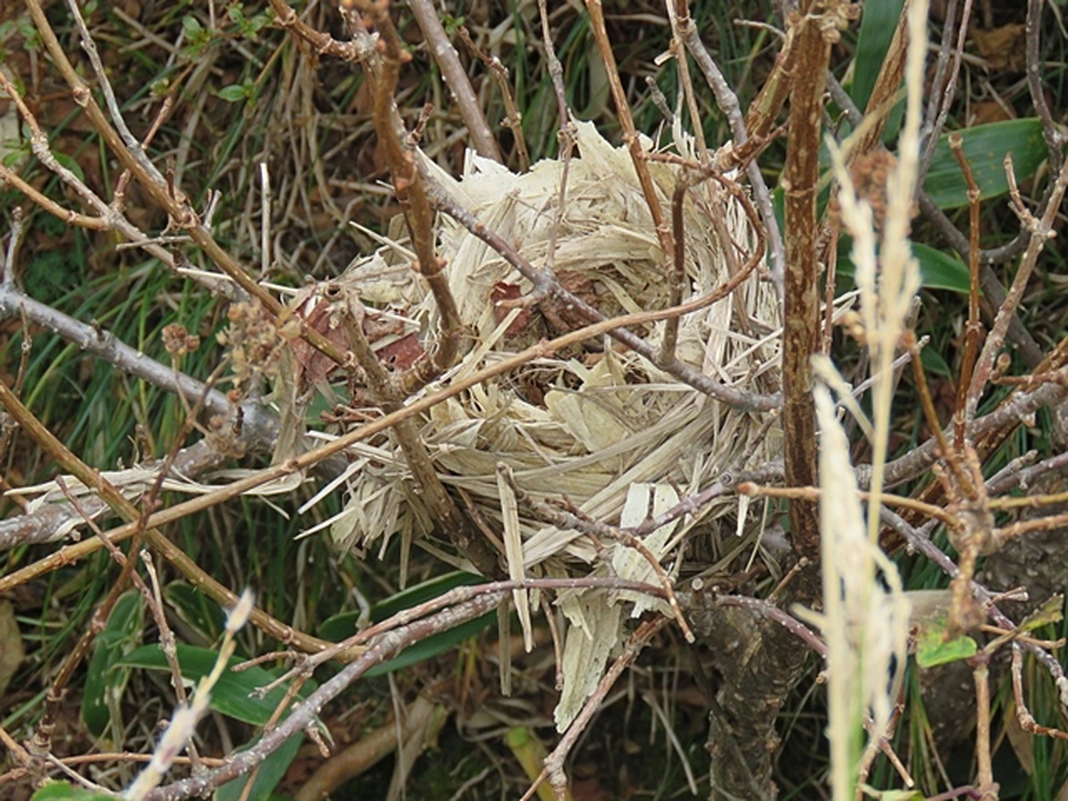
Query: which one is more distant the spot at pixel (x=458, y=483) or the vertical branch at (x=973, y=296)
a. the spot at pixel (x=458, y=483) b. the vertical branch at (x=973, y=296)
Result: a
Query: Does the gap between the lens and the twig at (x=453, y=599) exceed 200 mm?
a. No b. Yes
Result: b
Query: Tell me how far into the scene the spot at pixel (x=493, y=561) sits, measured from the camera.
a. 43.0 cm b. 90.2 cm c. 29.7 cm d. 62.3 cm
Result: d
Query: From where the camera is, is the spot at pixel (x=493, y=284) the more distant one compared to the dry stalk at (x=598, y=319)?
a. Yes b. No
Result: a
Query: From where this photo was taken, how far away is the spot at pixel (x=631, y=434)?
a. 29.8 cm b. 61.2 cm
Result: b
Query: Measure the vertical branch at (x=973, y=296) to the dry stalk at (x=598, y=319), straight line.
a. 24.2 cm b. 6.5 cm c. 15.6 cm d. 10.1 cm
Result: d
